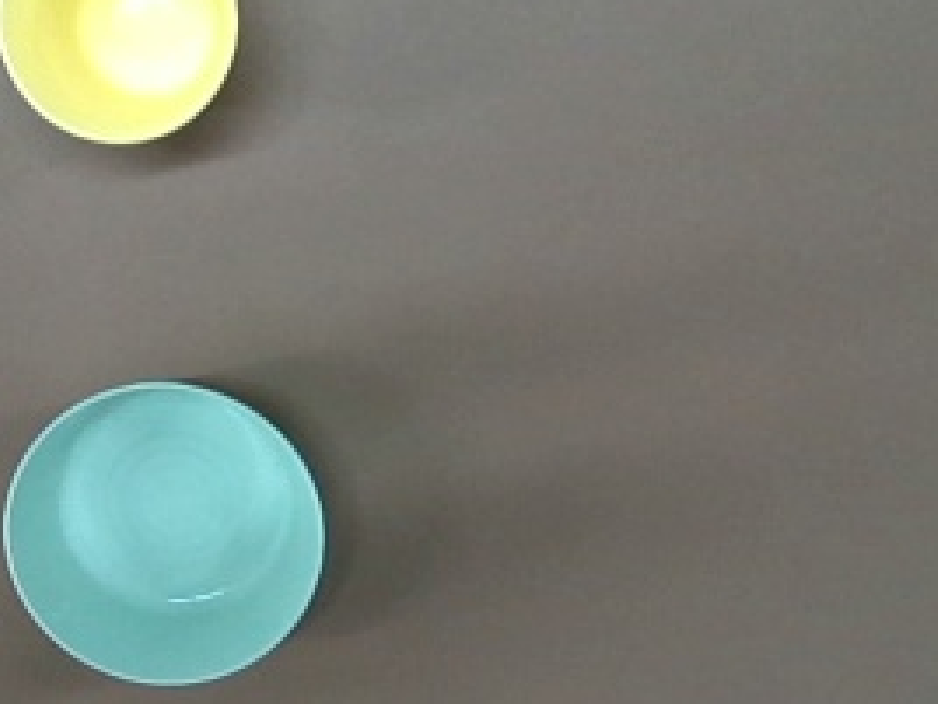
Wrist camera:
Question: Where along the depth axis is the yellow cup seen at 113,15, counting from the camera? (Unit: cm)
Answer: The camera is separated from the yellow cup seen at 113,15 by 50.5 cm.

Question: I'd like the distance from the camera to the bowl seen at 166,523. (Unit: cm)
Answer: In this image, the depth of the bowl seen at 166,523 is roughly 55.3 cm.

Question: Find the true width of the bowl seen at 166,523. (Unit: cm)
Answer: The real-world width of the bowl seen at 166,523 is close to 12.4 cm.

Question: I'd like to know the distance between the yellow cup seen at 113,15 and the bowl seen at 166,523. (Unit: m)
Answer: The distance of the yellow cup seen at 113,15 from the bowl seen at 166,523 is about 0.200 m.

